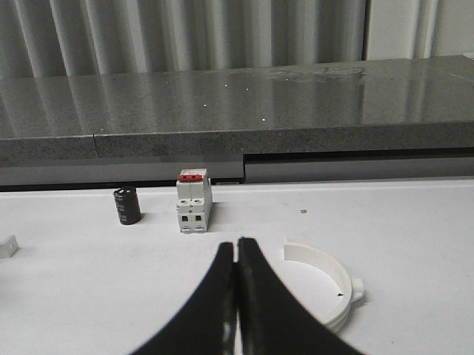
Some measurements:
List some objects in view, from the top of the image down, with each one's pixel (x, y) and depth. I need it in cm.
black cylinder: [126, 199]; 49.3 cm
white plastic block: [194, 204]; 46.1 cm

